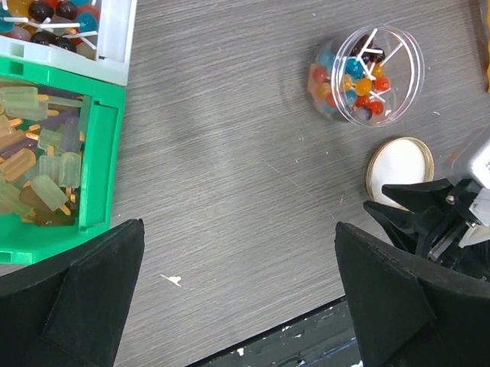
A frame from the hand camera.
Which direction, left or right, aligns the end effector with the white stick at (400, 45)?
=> right
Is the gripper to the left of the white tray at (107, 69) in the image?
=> no
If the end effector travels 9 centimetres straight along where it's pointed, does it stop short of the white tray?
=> yes
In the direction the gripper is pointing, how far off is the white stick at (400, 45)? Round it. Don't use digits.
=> twenty-two centimetres
